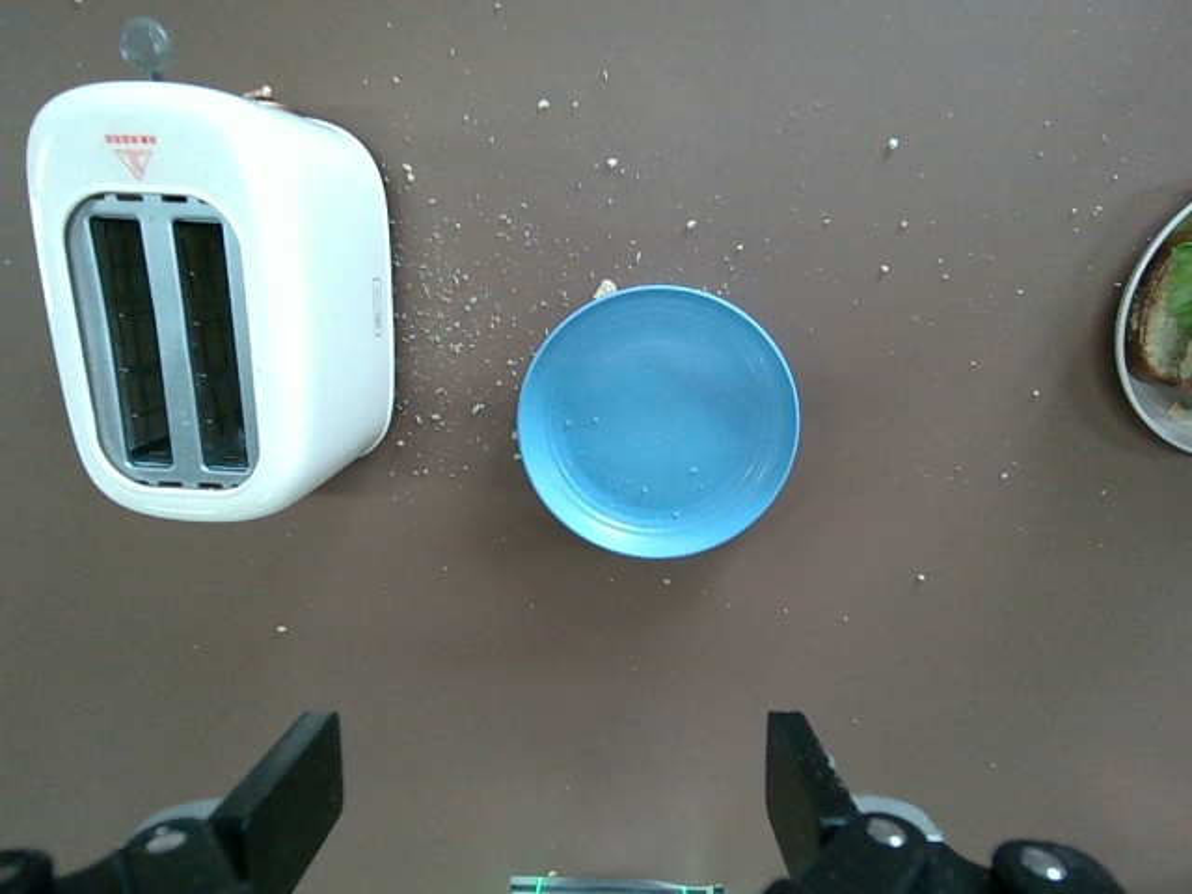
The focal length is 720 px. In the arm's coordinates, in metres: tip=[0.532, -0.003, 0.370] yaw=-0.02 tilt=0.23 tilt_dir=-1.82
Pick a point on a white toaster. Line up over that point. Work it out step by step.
White toaster: at (213, 224)
Where the gripper would land: (613, 381)
Offset right in the image ≈ -0.195 m
Offset up in the image ≈ 0.112 m
Image right, in the arm's axes = (cos(yaw), sin(yaw)) = (cos(-0.02), sin(-0.02)) = (1.000, -0.020)
Image up, in the arm's axes = (-sin(yaw), cos(yaw)) = (0.020, 1.000)
Move = offset right × image right + offset up × image up = -0.195 × (1.000, -0.020) + 0.112 × (0.020, 1.000) = (-0.193, 0.116) m
New position = tip + move = (0.532, -0.003) + (-0.193, 0.116) = (0.339, 0.113) m
Distance to move = √((-0.193)² + 0.116²) = 0.225 m
Already lined up (within 0.02 m)? 0.225 ≥ 0.02, so no
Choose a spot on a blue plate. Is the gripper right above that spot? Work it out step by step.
Blue plate: at (660, 399)
Where the gripper would land: (613, 381)
Offset right in the image ≈ 0.033 m
Offset up in the image ≈ -0.014 m
Image right, in the arm's axes = (cos(yaw), sin(yaw)) = (cos(-0.02), sin(-0.02)) = (1.000, -0.020)
Image up, in the arm's axes = (-sin(yaw), cos(yaw)) = (0.020, 1.000)
Move = offset right × image right + offset up × image up = 0.033 × (1.000, -0.020) + (-0.014) × (0.020, 1.000) = (0.033, -0.015) m
New position = tip + move = (0.532, -0.003) + (0.033, -0.015) = (0.565, -0.018) m
Distance to move = √(0.033² + (-0.015)²) = 0.036 m
Lined up (within 0.02 m)? 0.036 ≥ 0.02, so no
